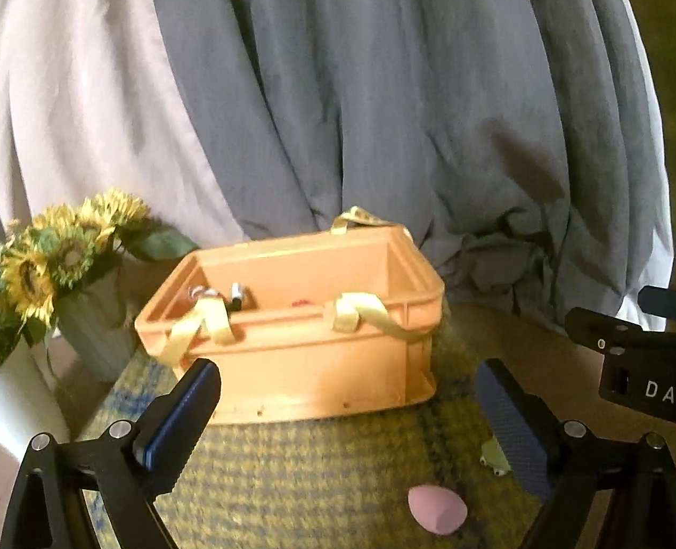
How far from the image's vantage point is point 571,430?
0.197 ft

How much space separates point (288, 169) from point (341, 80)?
0.14 m

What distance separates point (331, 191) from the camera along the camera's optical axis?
0.46 metres

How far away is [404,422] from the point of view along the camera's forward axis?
1.015ft

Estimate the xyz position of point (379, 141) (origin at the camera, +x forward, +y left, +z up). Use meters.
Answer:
(0.393, -0.052, 0.170)

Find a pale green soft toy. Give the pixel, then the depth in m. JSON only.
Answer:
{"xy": [494, 457], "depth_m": 0.233}

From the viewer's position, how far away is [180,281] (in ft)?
1.18

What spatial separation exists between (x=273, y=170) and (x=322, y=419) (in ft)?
1.04

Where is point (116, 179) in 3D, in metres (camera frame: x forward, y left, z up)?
(0.419, 0.355, 0.150)

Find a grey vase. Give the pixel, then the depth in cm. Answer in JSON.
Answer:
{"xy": [99, 332], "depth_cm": 35.6}

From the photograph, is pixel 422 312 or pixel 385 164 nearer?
pixel 422 312

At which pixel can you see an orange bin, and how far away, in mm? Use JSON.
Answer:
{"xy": [298, 366], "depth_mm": 303}

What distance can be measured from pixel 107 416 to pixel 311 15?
1.947ft

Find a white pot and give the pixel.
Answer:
(5, 403)

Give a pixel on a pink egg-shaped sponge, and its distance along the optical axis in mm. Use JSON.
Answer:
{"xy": [437, 515], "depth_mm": 187}

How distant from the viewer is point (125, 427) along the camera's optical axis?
0.216 ft

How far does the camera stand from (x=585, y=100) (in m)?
0.26

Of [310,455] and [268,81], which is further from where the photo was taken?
[268,81]

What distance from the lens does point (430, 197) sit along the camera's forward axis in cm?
46.7

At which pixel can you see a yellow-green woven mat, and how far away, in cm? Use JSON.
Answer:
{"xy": [298, 494], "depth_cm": 24.5}

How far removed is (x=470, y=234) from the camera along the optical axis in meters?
0.52

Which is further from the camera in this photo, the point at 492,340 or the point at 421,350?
the point at 492,340

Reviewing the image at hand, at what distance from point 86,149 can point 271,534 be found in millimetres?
588
